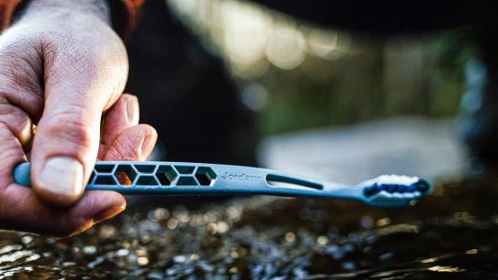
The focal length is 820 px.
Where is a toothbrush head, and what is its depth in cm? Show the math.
Pixel: (394, 190)
Edges: (363, 193), (431, 186)
Size in pixels = √((431 − 363)² + (193 − 186)²) = 68 px
Actual size ≈ 3.2 cm
Depth = focal length × actual size ÷ size in pixels = 820 × 3.2 ÷ 68 = 38.6 cm
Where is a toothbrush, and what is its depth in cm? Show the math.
Pixel: (237, 183)
Edges: (13, 172), (428, 194)
Size in pixels = √((428 − 13)² + (194 − 172)²) = 416 px
Actual size ≈ 17.2 cm
Depth = focal length × actual size ÷ size in pixels = 820 × 17.2 ÷ 416 = 33.9 cm
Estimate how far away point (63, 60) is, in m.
0.346
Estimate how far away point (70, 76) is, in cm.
33.9
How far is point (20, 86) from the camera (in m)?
0.342
